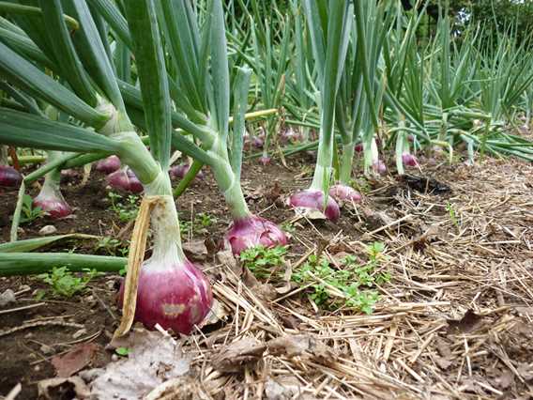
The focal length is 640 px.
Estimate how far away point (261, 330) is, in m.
0.589
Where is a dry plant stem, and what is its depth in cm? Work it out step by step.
Position in the image: (135, 264)
Edge pixels: (118, 337), (148, 196)
Apparent size = √((148 - 118)² + (337 - 196)²) = 144 px
Physical size ≈ 12.1 cm
Depth = focal length · physical size / apparent size = 640 · 12.1 / 144 = 53.8 cm
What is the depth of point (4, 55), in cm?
49.2
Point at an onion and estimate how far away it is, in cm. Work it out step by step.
Position in the image: (171, 279)
Edge pixels: (167, 176), (176, 331)
Apparent size = √((176 - 167)² + (331 - 176)²) = 155 px
Physical size ≈ 13.7 cm
Depth = focal length · physical size / apparent size = 640 · 13.7 / 155 = 56.6 cm
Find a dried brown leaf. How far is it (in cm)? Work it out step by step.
Position in the image: (238, 355)
Edge pixels: (213, 364), (264, 345)
Apparent size = √((264 - 213)² + (364 - 345)²) = 54 px
Physical size ≈ 4.5 cm
Depth = focal length · physical size / apparent size = 640 · 4.5 / 54 = 53.3 cm
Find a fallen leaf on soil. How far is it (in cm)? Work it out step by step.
Position in the image: (301, 347)
Edge pixels: (266, 343), (335, 354)
Apparent size = √((335 - 266)² + (354 - 343)²) = 70 px
Physical size ≈ 6.0 cm
Depth = focal length · physical size / apparent size = 640 · 6.0 / 70 = 54.9 cm
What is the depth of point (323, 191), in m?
0.880
